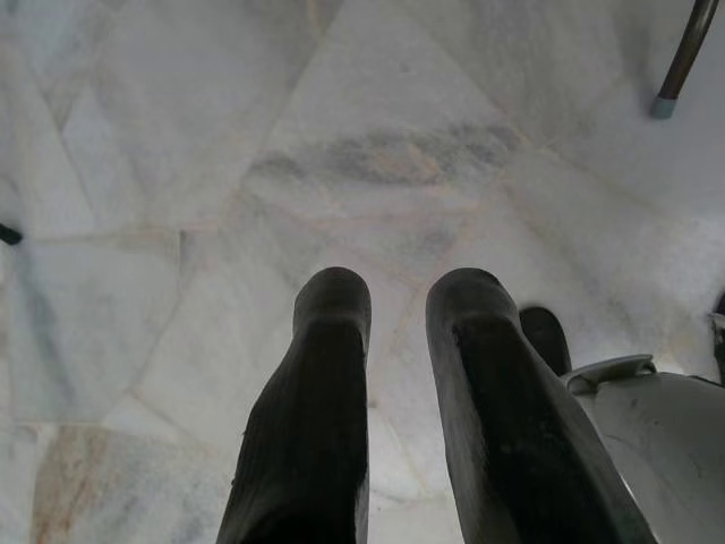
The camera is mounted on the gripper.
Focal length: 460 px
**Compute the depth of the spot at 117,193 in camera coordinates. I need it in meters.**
0.672

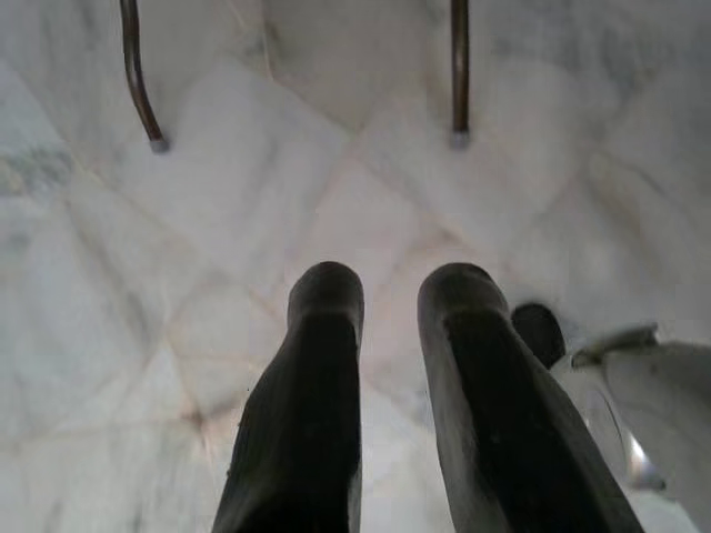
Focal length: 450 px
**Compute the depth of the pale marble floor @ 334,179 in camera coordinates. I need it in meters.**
0.598

